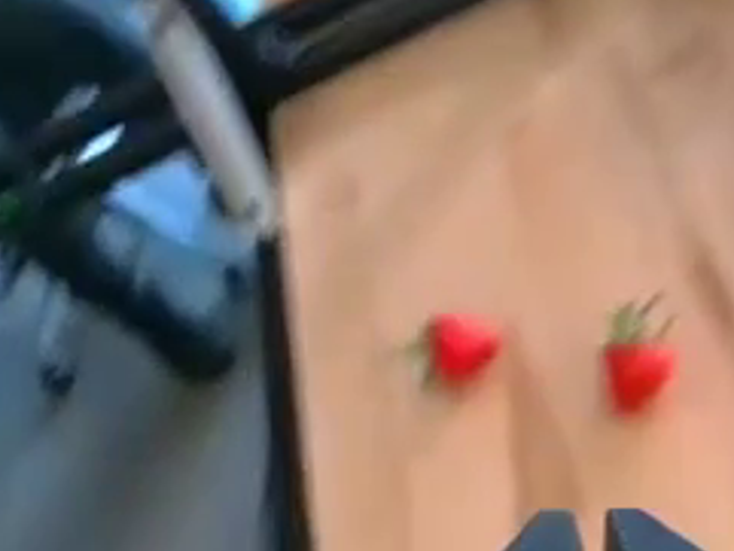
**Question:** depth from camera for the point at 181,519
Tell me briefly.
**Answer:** 1.603 m.

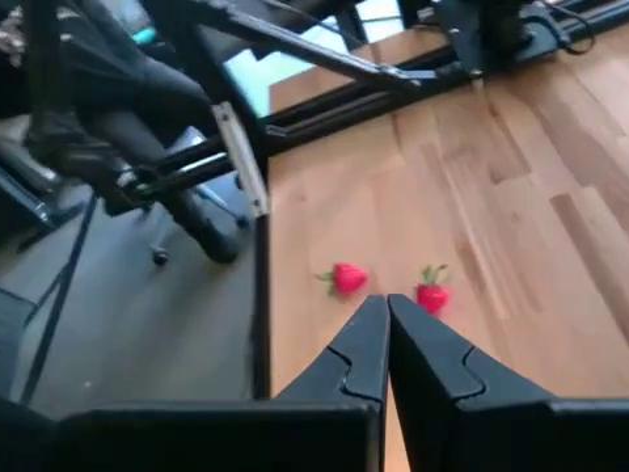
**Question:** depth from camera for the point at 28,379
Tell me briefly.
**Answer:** 1.796 m.

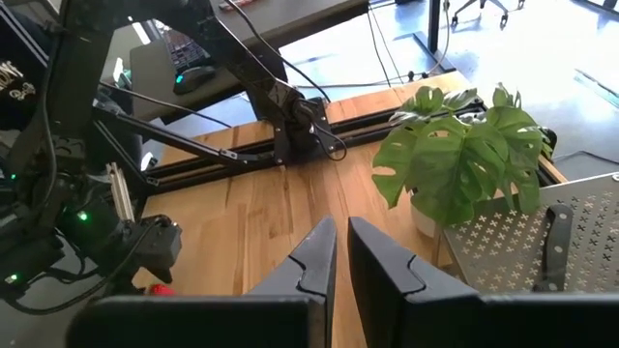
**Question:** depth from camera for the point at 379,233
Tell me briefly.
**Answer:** 0.089 m.

